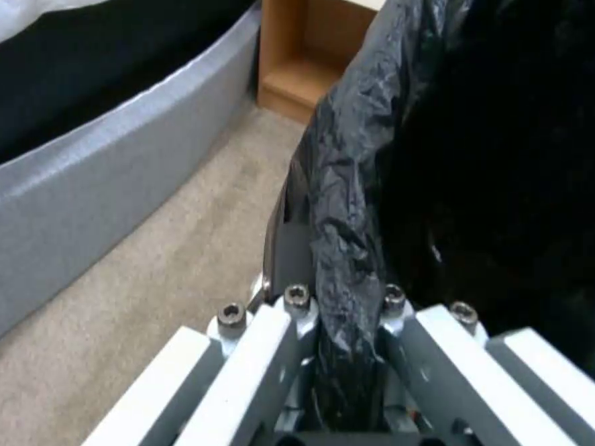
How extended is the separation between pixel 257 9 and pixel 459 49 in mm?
820

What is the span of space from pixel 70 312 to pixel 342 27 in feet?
3.012

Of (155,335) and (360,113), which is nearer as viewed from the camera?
(360,113)

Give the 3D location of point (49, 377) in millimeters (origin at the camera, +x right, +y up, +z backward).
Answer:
(-359, -168, -466)

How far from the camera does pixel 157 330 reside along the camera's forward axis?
53.0 cm

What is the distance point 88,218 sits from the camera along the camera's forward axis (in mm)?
532

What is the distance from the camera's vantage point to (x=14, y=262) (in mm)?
457

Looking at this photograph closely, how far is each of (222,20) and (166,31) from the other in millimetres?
187

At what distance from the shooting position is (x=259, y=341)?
0.082 m

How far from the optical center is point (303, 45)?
1.085 m

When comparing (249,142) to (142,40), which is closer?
(142,40)

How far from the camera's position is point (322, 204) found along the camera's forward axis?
0.366 feet

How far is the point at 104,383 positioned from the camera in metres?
0.472

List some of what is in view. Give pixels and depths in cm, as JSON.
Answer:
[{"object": "crinkly black bag", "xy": [347, 178], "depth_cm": 11.4}]

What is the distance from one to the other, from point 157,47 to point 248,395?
63.8 centimetres

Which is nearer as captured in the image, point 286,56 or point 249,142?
point 249,142

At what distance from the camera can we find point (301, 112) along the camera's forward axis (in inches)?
36.35

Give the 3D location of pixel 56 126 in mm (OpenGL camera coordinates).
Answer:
(-357, 107, -474)
